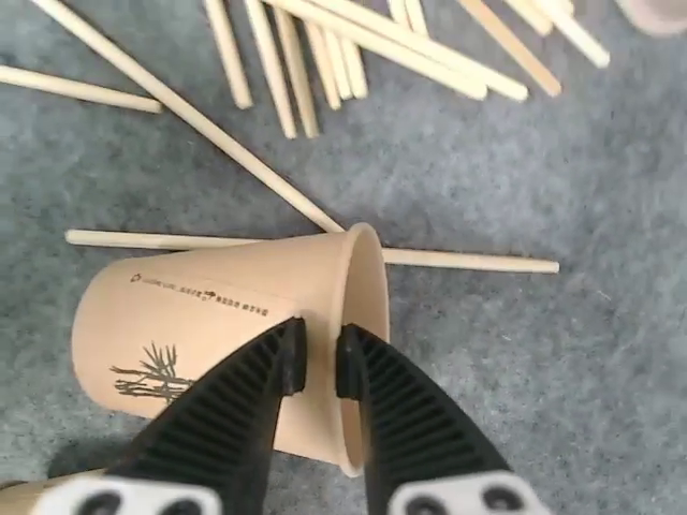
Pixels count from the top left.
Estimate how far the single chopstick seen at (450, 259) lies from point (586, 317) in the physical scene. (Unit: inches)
They're about 2.7 inches apart.
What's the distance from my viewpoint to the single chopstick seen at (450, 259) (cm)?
The camera is 19.9 centimetres from the single chopstick seen at (450, 259).
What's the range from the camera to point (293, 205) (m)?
Its depth is about 0.192 metres.
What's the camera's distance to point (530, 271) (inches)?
8.1 inches or so.
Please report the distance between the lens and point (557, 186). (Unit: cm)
Around 20.1 centimetres.
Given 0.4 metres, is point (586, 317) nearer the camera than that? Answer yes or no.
Yes.
